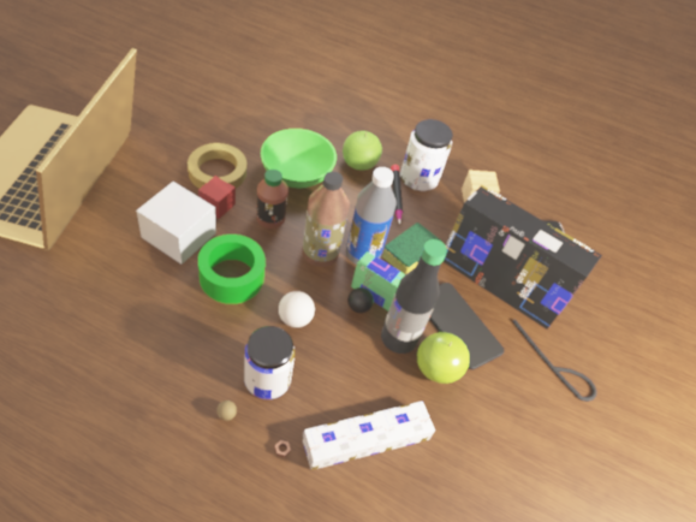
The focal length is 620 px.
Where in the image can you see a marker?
(397, 191)

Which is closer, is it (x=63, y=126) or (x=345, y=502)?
(x=345, y=502)

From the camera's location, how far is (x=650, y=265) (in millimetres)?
1194

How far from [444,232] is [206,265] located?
0.45 meters

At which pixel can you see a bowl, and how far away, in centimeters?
(298, 156), 123.3 centimeters

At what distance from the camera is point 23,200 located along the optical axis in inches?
41.76

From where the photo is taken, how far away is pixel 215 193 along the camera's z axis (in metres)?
1.09

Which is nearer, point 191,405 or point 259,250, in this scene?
point 191,405

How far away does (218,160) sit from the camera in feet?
3.96

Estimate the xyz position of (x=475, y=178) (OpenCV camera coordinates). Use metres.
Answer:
(0.240, -0.156, 1.200)

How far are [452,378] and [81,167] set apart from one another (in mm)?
694

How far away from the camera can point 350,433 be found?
34.04 inches

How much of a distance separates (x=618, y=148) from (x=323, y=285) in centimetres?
76.6

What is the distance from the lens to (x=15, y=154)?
1125mm

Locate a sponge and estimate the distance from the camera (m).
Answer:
(408, 248), 1.094 m

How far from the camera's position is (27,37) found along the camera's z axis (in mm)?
1363

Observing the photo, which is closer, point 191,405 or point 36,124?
point 191,405

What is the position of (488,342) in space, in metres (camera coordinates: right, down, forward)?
(0.227, 0.132, 1.026)

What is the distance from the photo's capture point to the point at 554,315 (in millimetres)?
1037

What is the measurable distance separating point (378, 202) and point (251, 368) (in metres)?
0.33
